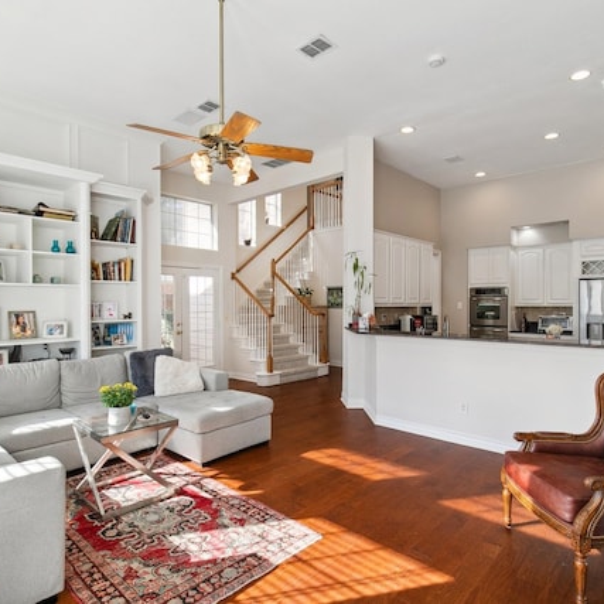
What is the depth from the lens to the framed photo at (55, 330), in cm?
457.2
